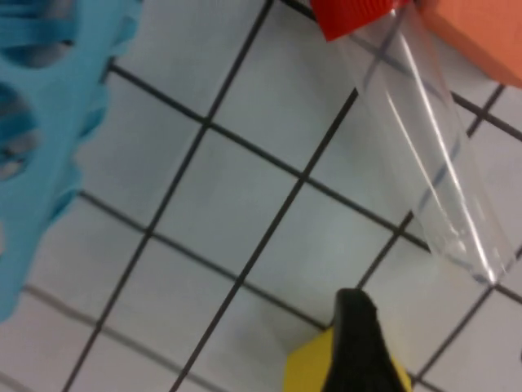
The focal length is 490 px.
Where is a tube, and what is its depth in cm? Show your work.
Position in the image: (418, 139)
Edge pixels: (392, 169), (467, 136)
Size in pixels = √((467 − 392)² + (169 − 136)²) = 82 px
Real size ≈ 2.8 cm
Depth = focal length × real size ÷ size in pixels = 490 × 2.8 ÷ 82 = 16.7 cm
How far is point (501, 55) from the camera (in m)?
0.153
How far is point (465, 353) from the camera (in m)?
0.195
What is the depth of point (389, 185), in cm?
18.4
